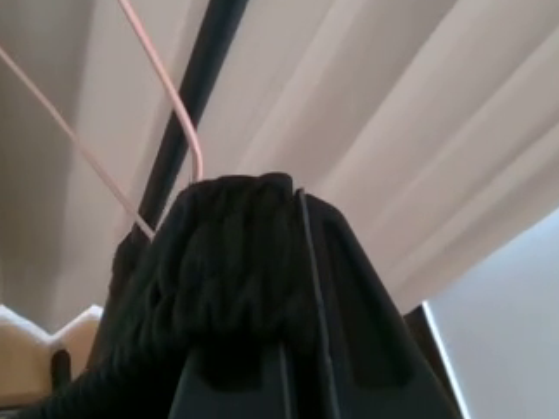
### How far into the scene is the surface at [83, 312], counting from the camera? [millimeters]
Depth: 1167 mm.

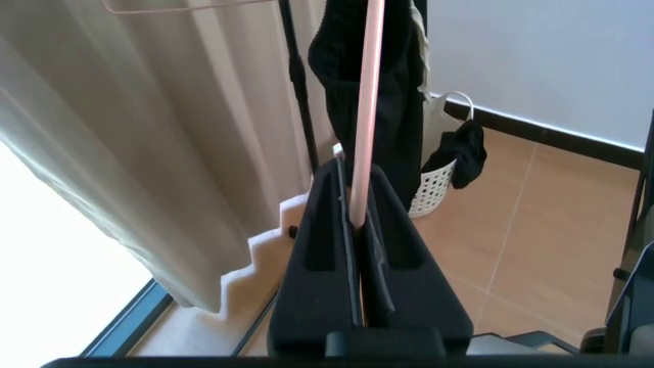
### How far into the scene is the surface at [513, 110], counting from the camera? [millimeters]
Depth: 1437 mm.

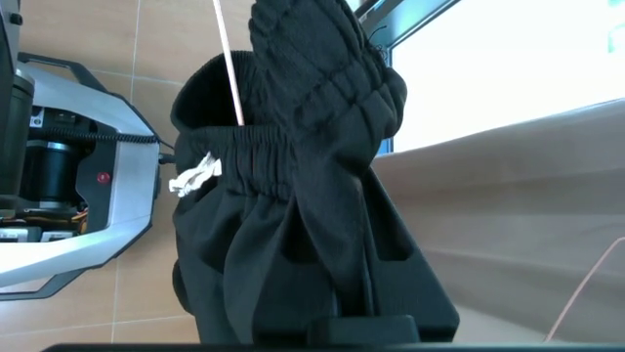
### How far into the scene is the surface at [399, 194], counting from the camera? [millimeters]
Depth: 1025 mm.

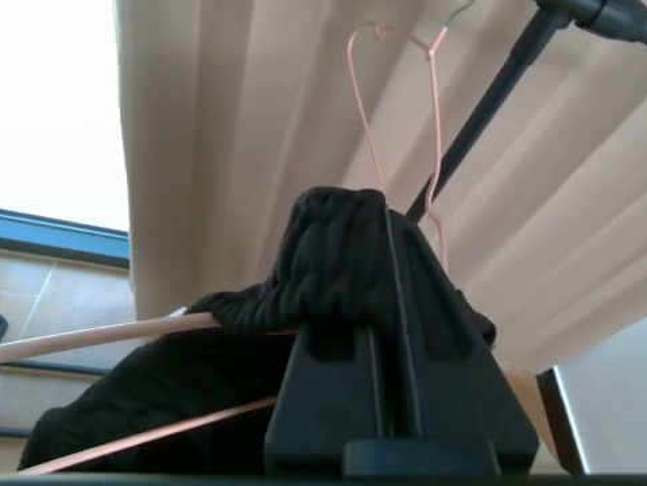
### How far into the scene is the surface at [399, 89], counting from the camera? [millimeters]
Depth: 656 mm.

